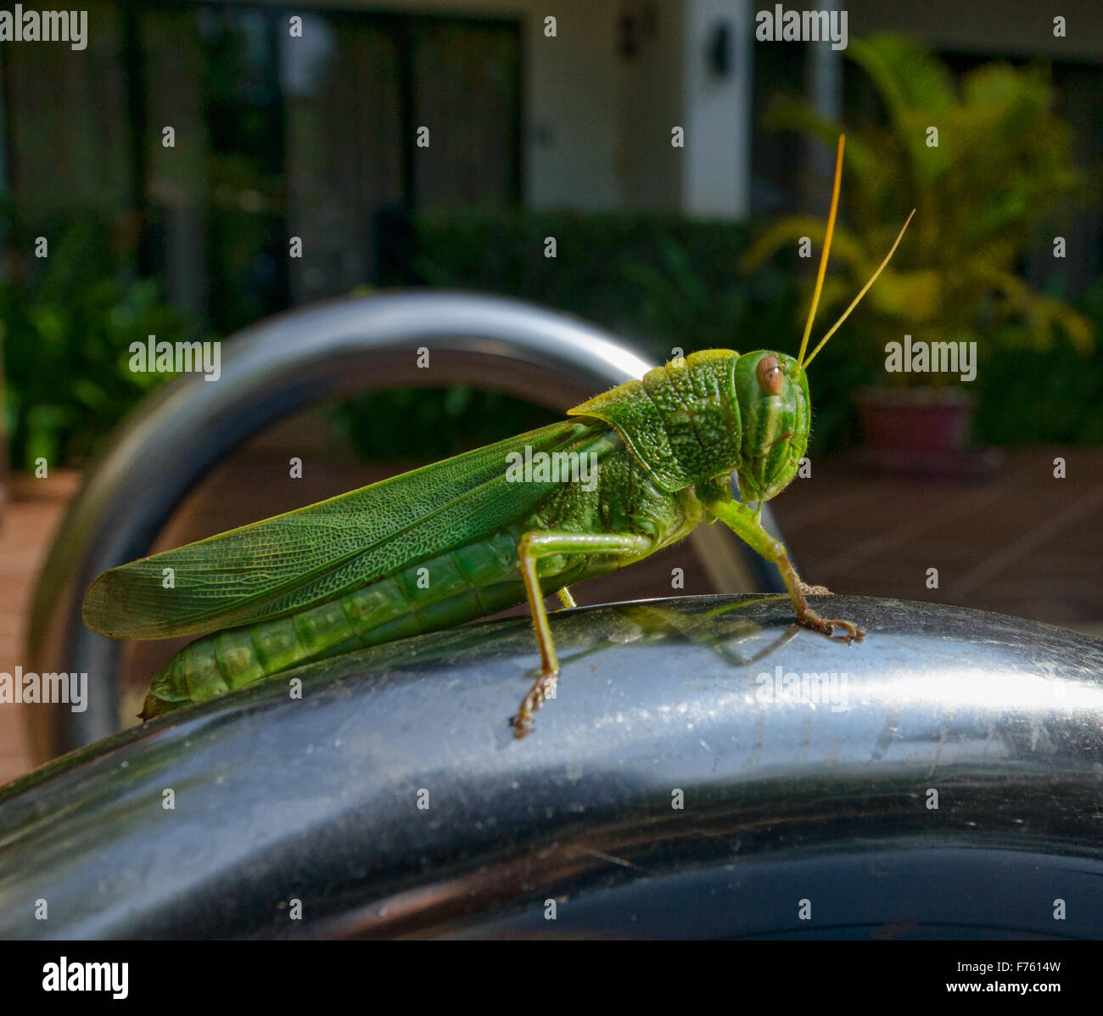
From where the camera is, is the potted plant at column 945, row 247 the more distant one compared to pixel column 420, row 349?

yes

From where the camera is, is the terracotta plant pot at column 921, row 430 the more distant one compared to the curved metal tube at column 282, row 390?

yes

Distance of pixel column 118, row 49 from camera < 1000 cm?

yes

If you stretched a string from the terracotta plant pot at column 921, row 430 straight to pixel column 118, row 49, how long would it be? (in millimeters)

roughly 2667 mm

